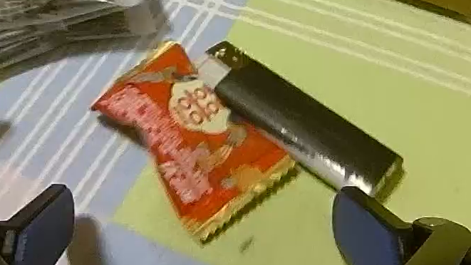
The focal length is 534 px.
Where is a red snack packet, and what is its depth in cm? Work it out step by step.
Pixel: (197, 137)
Edges: (140, 65), (250, 208)
Apparent span = sqrt((250 - 140)^2 + (208 - 65)^2) = 180 px
Real span: about 6.3 cm
Depth = focal length * real span / apparent span = 534 * 6.3 / 180 = 18.7 cm
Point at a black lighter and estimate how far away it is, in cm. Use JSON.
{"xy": [297, 120], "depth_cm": 17.7}
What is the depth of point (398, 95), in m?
0.19
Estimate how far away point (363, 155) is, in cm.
16.6
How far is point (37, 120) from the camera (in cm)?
19.5
